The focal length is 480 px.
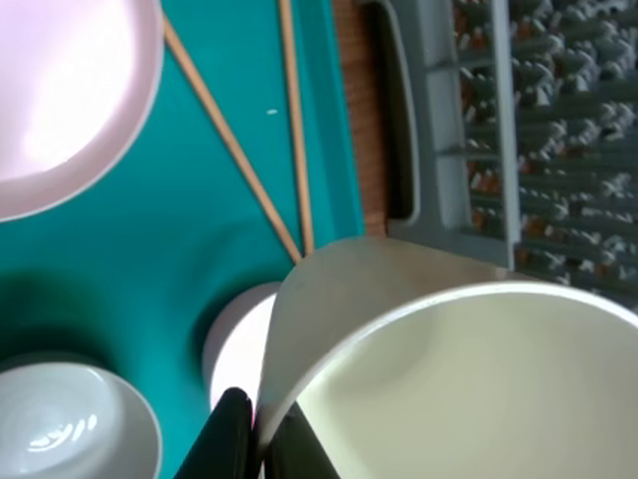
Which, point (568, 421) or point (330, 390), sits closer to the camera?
point (568, 421)

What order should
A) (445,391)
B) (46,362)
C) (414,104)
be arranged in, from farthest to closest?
(414,104) > (46,362) > (445,391)

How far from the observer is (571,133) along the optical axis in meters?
0.439

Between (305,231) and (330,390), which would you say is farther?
(305,231)

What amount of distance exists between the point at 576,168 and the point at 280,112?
0.892 feet

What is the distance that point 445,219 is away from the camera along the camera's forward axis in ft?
1.096

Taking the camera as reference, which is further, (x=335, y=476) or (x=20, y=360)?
(x=20, y=360)

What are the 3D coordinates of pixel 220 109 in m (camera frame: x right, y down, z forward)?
(-0.059, -0.078, 0.286)

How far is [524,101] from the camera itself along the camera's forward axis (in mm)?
412

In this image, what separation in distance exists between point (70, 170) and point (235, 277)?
0.122 meters

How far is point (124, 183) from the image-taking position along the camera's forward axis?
0.264 meters

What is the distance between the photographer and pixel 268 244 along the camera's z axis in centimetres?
32.2

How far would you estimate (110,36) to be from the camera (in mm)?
240

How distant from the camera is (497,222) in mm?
308

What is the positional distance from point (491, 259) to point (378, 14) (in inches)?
6.88

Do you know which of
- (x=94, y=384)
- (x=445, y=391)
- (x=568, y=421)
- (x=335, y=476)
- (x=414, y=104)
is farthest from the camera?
(x=414, y=104)

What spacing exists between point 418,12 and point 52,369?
29.6 cm

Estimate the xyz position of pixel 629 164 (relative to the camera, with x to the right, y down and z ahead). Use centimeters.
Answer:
(23.9, -5.8, 40.5)

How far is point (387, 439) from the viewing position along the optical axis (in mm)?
142

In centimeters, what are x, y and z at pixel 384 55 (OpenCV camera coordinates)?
(4.3, -12.5, 33.8)

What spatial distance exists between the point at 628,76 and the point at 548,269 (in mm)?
186

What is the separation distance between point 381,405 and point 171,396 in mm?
200

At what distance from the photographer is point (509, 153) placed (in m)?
0.282
